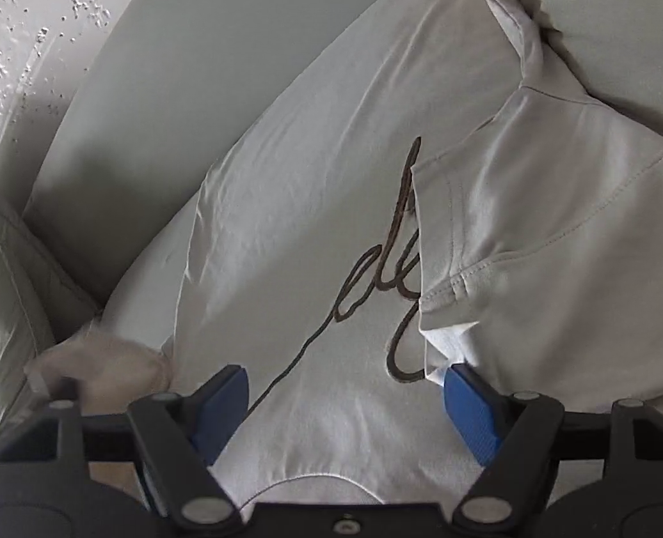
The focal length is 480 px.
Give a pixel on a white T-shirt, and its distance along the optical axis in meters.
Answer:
(334, 177), 0.343 meters

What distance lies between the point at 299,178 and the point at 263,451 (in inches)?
9.06

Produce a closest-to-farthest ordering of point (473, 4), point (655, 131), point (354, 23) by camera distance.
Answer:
point (655, 131) → point (473, 4) → point (354, 23)

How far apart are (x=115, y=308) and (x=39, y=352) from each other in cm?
18.7

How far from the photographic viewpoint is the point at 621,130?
16.2 cm

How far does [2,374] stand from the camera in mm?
713

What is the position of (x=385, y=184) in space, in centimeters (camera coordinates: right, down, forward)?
(3.2, -5.0, 28.3)

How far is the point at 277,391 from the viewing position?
257mm

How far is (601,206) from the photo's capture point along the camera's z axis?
0.512 ft

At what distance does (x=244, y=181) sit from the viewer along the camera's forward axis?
48.8 centimetres

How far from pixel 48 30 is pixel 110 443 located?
0.845 metres

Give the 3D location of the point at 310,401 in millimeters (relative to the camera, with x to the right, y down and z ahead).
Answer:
(-11, 64, 226)

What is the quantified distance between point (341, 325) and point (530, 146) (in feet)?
0.418

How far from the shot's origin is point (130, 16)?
0.549 metres

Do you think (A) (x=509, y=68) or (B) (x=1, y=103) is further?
(B) (x=1, y=103)

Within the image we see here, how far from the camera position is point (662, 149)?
0.142 metres

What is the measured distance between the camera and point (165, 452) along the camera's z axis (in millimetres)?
72

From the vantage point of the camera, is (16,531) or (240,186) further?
(240,186)
